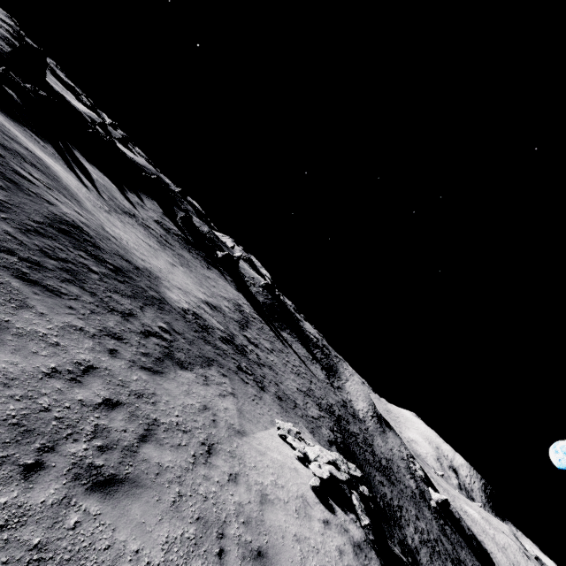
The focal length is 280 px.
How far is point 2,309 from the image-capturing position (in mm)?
6355

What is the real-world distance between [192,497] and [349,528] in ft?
23.6

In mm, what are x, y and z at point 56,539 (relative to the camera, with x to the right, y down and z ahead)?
(-3266, 3699, 4074)

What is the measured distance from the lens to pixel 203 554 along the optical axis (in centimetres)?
568

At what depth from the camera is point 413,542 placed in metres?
30.1

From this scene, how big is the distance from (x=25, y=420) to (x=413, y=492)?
56693 mm

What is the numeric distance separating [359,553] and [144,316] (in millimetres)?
11592

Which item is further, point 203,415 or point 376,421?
point 376,421

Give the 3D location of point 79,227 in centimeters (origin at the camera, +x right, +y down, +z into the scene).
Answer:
(-886, -240, 1230)

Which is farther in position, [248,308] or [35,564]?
[248,308]

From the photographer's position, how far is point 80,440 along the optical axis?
5.53 m

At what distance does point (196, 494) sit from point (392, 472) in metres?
47.5

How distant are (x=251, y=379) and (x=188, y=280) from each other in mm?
13727

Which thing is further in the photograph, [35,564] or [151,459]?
[151,459]

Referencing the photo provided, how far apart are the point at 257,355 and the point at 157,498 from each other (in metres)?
21.8

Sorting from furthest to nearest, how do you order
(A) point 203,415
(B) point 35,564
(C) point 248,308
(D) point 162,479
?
(C) point 248,308 > (A) point 203,415 > (D) point 162,479 > (B) point 35,564

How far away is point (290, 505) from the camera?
913 centimetres

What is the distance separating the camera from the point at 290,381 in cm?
3262

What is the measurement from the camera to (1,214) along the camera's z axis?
878cm

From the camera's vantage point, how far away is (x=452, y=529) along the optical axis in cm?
4619

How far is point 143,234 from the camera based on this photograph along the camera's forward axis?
92.9ft

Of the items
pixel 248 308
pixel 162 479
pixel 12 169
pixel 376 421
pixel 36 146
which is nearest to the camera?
pixel 162 479

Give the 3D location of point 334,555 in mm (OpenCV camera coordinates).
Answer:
(1567, 8262, 8570)
